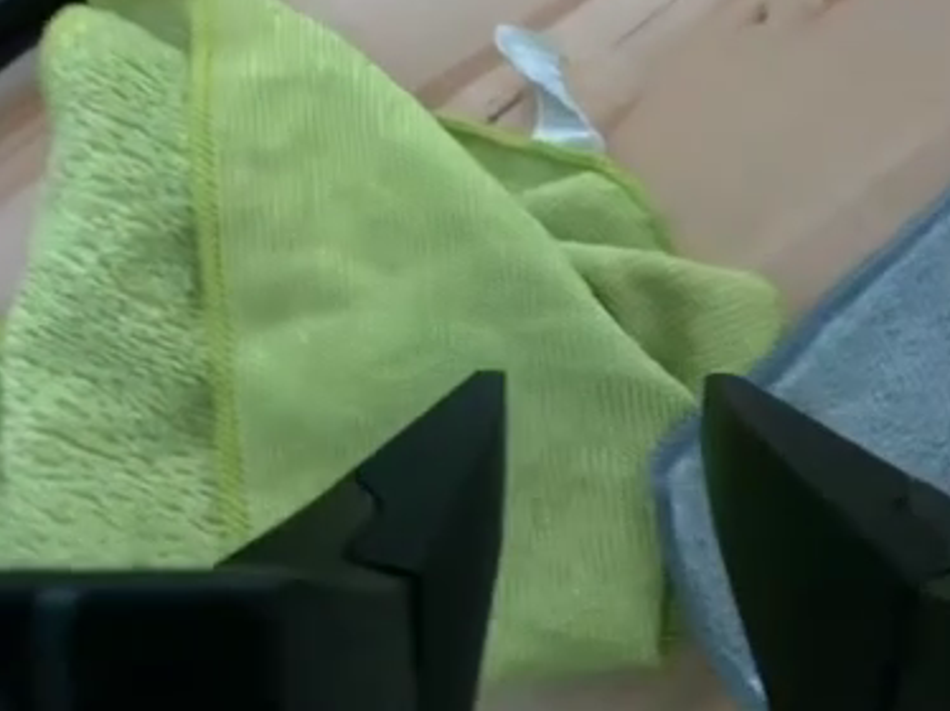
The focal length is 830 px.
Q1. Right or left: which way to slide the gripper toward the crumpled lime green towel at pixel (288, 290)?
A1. Left!

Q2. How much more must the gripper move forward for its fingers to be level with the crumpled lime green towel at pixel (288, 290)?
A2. 75mm or so.

